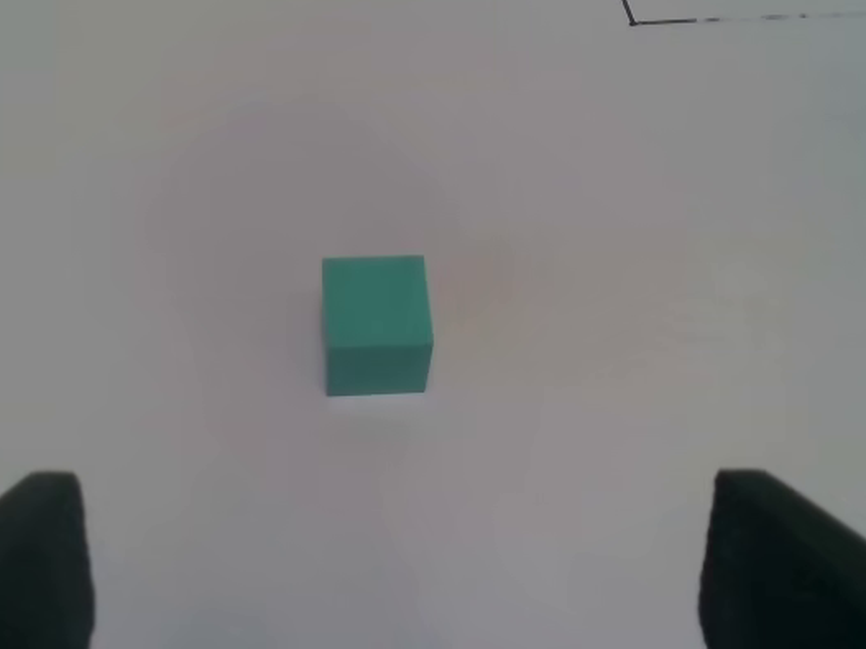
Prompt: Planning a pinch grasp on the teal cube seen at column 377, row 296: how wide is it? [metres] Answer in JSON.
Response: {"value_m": 0.035}

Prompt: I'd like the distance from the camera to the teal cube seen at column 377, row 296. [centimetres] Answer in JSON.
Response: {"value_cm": 33.7}

